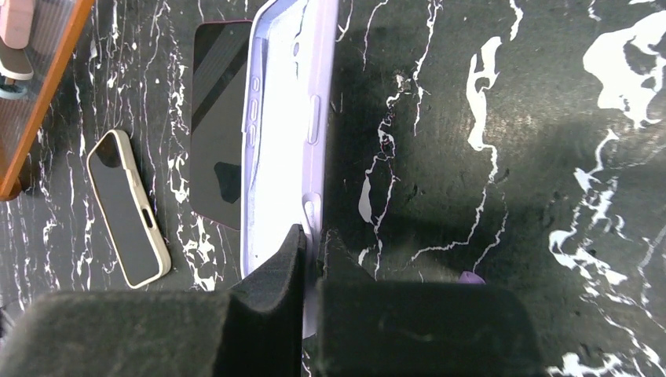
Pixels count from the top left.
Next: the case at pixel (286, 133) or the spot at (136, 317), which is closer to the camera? Closer: the spot at (136, 317)
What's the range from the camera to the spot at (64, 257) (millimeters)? It's roughly 456 mm from the lens.
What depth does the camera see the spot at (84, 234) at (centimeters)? Estimated at 41.4 cm.
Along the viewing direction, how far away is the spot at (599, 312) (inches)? About 5.8 in.
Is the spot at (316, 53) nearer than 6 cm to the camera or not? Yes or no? No.
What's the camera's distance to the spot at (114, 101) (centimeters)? About 34.3 cm from the camera.
